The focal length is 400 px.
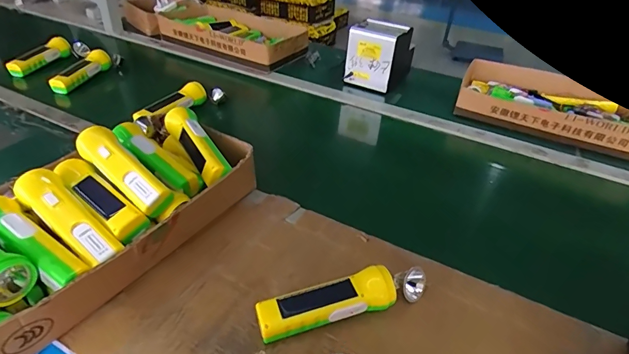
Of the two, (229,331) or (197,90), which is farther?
(197,90)

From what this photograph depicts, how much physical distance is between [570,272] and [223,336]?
0.899m

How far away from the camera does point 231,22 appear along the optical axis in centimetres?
125.7

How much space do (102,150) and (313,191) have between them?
0.719 metres

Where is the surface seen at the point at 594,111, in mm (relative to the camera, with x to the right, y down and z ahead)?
(628, -148, 889)

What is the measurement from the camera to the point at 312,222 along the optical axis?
1.980ft

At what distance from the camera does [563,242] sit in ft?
3.215

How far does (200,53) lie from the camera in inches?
44.75

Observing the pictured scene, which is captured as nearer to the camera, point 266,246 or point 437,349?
point 437,349

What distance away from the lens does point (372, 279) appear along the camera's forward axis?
0.478 m

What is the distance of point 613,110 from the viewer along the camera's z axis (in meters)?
0.891

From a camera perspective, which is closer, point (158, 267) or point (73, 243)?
point (73, 243)

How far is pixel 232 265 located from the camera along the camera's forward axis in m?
0.539

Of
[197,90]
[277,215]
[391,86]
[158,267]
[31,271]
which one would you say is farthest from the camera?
[391,86]

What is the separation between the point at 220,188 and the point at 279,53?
0.606 metres

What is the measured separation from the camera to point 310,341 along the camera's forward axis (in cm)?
45.6

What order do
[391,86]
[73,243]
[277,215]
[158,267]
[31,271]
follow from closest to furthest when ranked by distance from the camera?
[31,271], [73,243], [158,267], [277,215], [391,86]

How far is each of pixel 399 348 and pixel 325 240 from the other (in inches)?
7.05

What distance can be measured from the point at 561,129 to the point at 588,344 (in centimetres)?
51.5

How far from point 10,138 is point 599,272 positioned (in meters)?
1.309

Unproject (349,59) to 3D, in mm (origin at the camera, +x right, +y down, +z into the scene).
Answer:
(90, -299, 1004)

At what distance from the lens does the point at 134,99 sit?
1.125 meters

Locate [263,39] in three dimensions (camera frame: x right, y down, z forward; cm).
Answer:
(-15.4, -41.0, 118.5)
